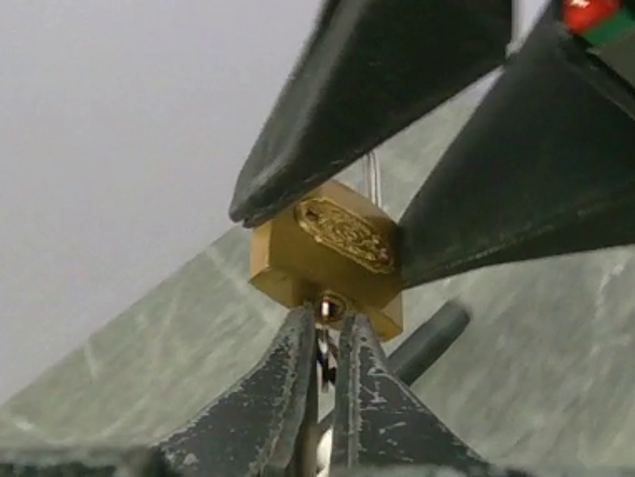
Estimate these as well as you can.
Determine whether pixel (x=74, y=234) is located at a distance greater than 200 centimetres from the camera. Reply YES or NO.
NO
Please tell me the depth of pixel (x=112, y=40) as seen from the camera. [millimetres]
approximately 643 millimetres
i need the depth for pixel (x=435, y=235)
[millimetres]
approximately 159 millimetres
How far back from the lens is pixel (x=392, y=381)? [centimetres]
approximately 10.3 centimetres
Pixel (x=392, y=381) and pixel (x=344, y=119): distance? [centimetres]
approximately 4.4 centimetres
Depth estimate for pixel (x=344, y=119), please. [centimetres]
approximately 11.9 centimetres
